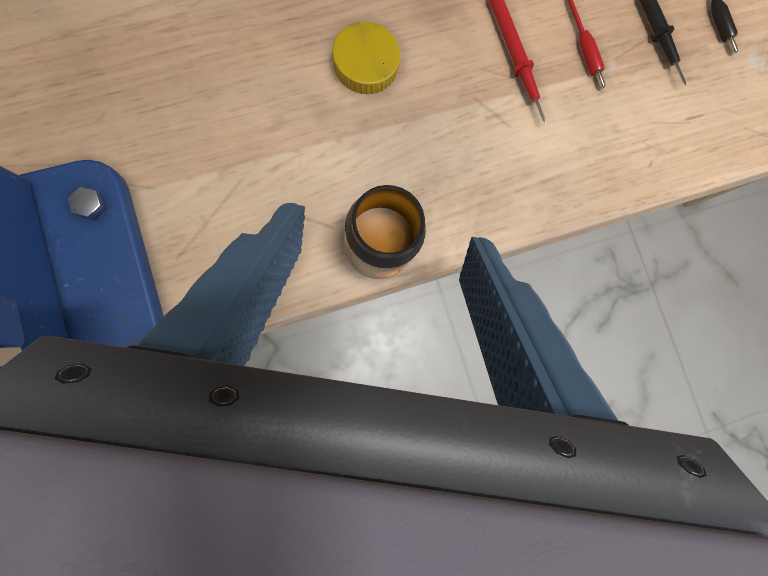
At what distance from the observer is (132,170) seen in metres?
0.27

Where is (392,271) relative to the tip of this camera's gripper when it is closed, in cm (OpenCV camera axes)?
(0.4, 1.2, 3.4)

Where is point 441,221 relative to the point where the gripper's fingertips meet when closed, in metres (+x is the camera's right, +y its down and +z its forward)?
(0.037, -0.022, 0.073)

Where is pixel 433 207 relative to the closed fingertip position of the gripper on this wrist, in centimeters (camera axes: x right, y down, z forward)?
(3.2, -3.2, 7.4)

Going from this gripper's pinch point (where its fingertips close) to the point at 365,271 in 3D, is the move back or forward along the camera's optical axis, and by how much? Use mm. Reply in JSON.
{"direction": "forward", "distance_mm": 43}

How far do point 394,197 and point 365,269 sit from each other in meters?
0.04

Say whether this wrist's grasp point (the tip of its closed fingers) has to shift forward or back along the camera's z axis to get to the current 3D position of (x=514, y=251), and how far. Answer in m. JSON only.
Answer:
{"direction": "forward", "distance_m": 0.085}

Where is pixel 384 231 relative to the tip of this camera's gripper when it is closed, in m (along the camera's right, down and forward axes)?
(0.000, -0.013, 0.049)

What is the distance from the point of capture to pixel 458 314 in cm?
117.3

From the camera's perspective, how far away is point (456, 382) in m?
1.15

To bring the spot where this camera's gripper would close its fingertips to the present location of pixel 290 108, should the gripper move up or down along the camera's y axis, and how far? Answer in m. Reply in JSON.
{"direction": "up", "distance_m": 0.096}

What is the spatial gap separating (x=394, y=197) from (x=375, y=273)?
0.148 ft

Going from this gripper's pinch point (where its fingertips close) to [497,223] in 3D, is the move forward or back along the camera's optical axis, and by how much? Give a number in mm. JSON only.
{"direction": "forward", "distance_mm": 77}

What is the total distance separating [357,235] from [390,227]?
4.9 cm

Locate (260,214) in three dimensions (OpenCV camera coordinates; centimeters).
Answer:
(-7.7, -4.6, 26.9)

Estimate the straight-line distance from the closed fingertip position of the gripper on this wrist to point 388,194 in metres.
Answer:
0.03

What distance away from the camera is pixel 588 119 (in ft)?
0.98

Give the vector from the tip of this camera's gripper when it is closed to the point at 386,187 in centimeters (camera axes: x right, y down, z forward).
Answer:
(0.1, -3.0, 0.9)

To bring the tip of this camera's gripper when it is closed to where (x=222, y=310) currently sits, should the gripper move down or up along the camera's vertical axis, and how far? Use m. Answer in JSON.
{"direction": "down", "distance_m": 0.027}

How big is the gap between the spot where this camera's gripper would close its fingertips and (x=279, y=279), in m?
0.06
